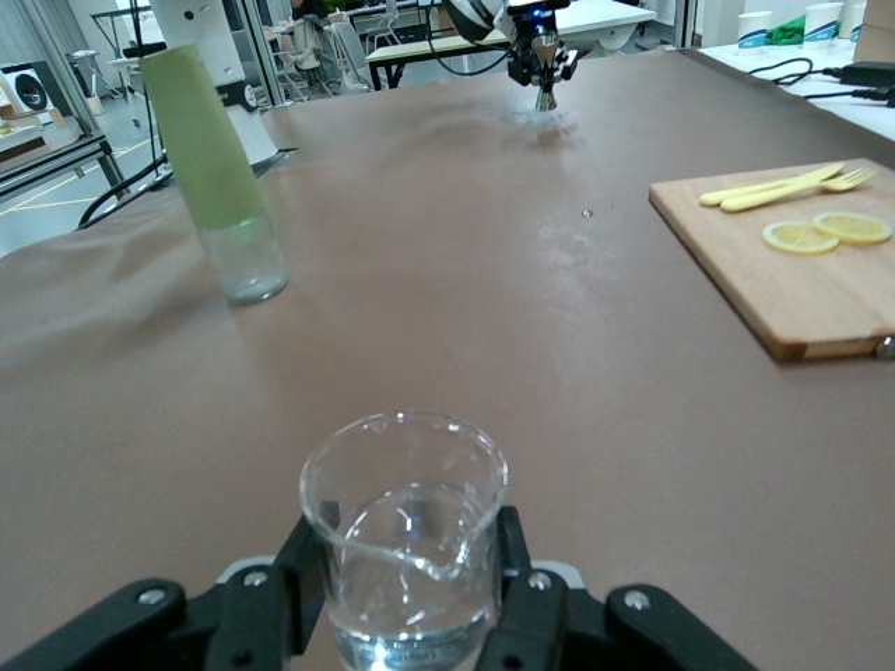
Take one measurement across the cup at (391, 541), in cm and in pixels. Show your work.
Real span ≈ 4.4 cm
Edges: (325, 541), (495, 541)
Span in the image = 495 - 325 = 170 px
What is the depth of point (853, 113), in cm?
80.1
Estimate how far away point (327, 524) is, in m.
0.156
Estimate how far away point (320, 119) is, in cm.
134.7
